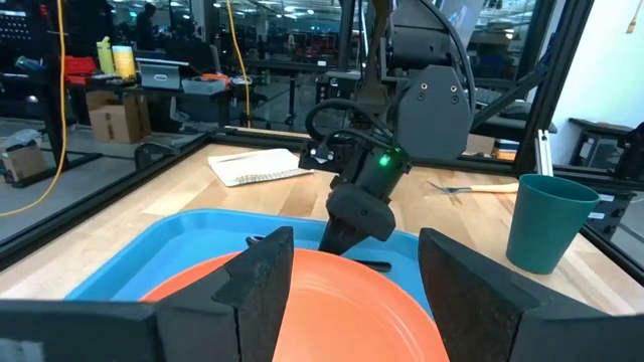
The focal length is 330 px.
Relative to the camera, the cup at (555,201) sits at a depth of 37.0 centimeters.
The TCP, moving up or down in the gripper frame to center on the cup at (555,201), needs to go 9.0 centimeters down.
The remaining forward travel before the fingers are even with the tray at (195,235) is 27.4 centimeters.
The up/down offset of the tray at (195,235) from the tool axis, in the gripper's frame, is 15.0 centimeters down.
